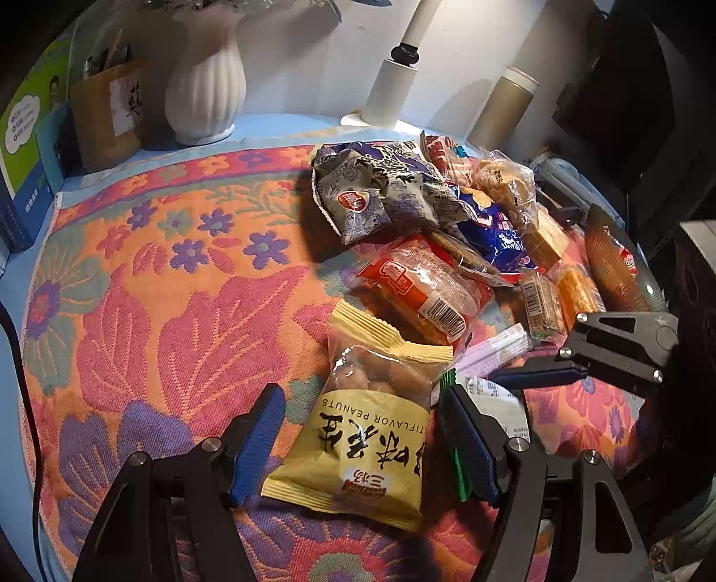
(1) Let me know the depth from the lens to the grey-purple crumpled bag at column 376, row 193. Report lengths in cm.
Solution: Roughly 15.7 cm.
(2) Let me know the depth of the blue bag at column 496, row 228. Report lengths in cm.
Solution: Roughly 19.6 cm.
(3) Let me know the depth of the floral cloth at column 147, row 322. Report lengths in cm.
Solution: Roughly 11.5 cm.
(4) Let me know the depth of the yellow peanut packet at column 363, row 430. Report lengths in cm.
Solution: Roughly 9.7 cm.
